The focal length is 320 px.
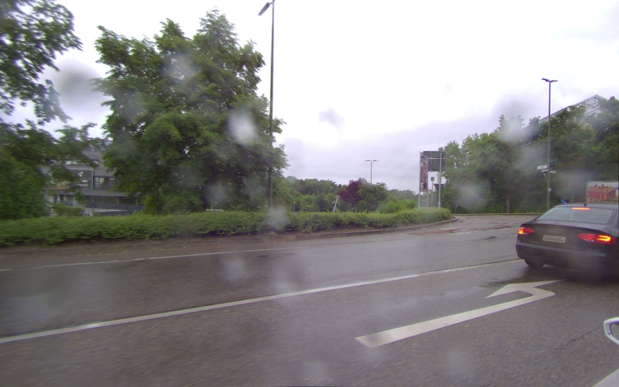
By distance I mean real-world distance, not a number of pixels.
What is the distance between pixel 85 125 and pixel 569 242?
13.0 metres

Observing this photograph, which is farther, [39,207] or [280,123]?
[280,123]

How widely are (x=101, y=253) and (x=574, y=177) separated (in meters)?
41.2

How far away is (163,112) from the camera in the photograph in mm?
9177

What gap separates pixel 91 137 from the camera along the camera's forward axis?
1025 centimetres

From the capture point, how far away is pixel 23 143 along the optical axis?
8.05 m

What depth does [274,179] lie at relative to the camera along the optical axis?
12.5m

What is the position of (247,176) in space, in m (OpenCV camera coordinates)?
(-2.52, -0.72, 12.53)

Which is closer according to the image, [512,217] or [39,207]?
[512,217]

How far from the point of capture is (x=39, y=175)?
891cm

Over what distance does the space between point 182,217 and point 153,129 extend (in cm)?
287

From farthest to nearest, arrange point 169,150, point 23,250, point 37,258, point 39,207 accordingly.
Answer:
point 169,150 → point 39,207 → point 37,258 → point 23,250

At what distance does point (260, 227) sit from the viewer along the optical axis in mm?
10049

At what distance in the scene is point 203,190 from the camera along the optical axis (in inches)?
426

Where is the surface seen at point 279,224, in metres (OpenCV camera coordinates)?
(-1.07, 0.91, 10.38)

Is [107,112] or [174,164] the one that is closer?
[174,164]

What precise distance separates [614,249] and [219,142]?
31.6ft

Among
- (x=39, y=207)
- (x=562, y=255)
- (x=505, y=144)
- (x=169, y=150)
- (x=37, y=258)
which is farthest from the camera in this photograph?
(x=505, y=144)

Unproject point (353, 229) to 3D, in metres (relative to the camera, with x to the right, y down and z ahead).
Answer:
(1.58, 1.21, 12.07)

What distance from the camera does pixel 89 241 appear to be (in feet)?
24.5

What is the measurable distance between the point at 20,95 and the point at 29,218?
4.70 m

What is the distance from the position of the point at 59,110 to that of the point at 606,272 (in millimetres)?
12505

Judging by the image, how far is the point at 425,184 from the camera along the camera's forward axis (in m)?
20.9
